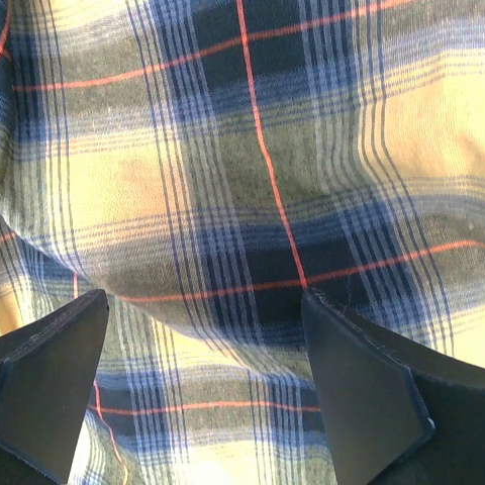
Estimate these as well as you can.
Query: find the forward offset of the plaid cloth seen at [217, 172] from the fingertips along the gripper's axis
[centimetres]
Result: about 5 centimetres
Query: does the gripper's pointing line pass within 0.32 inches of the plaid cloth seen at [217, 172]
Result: no
